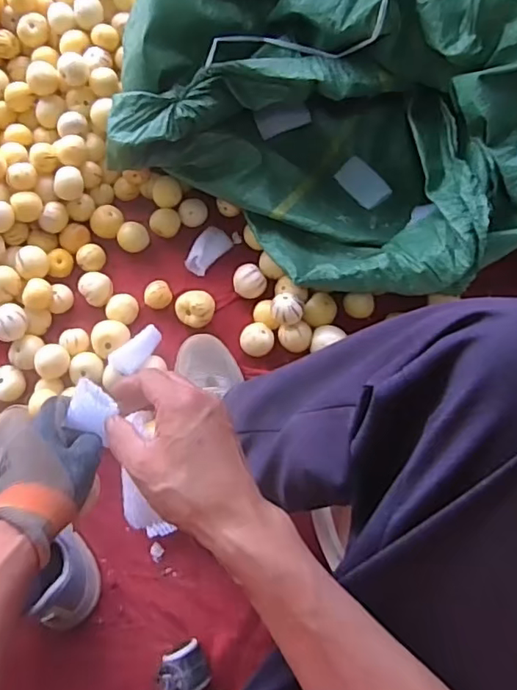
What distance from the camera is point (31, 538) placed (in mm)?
420

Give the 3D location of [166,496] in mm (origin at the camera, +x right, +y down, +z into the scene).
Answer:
(-64, 93, 367)

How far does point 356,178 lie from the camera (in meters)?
0.868

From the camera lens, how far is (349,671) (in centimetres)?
35.5

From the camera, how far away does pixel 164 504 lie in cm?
37.0

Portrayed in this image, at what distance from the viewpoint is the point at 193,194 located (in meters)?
0.877

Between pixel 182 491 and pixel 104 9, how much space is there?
0.863m

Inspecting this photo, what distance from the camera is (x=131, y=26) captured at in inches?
29.04

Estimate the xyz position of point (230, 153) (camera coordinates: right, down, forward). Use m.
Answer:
(-0.050, -0.307, 0.812)

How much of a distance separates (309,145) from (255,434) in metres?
0.500

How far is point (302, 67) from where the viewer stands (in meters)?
0.720

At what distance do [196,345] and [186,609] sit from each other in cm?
33.5

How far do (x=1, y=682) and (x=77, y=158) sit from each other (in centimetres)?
72.1

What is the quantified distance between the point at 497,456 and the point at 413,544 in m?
0.078

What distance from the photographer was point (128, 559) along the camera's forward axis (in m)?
0.755

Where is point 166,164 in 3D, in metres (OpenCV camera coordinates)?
(-0.151, -0.291, 0.809)

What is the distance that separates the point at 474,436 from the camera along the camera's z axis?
35.6 centimetres
